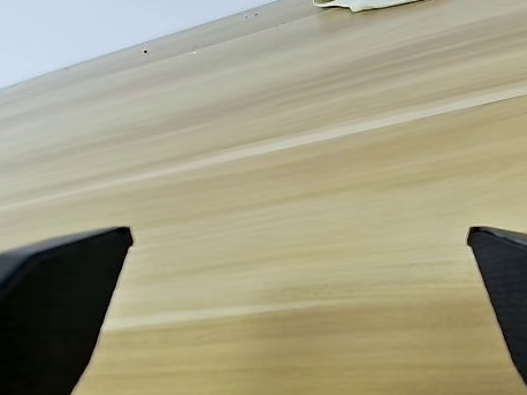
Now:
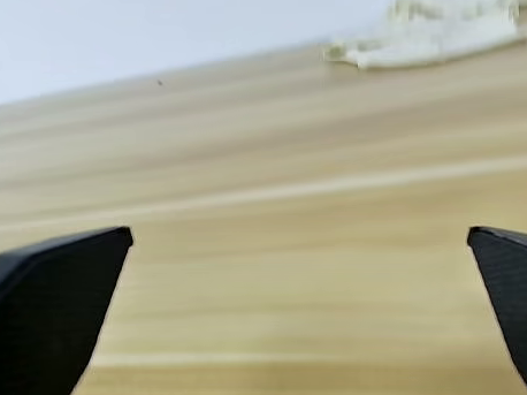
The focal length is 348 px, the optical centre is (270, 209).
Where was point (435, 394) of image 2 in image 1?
[441, 330]
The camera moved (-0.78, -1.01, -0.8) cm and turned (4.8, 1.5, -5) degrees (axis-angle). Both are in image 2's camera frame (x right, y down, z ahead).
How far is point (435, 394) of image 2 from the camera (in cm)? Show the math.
Same point in image 1: (441, 330)
Lens distortion: small
With the camera's turn undone = (441, 330) rotated by (-4.8, -1.5, 5) degrees = (423, 377)
Parallax in y = 377 - 394 = -17 px
Pixels from centre = 377 - 209 = 168 px
Depth = (focal length × move down - pixels from centre × move ahead) / parallax = (348 × (-1.01) - 168 × (-0.8)) / (-17) = (-351.48 - (-134.4)) / (-17) = -217.08 / (-17) = 12.8 cm
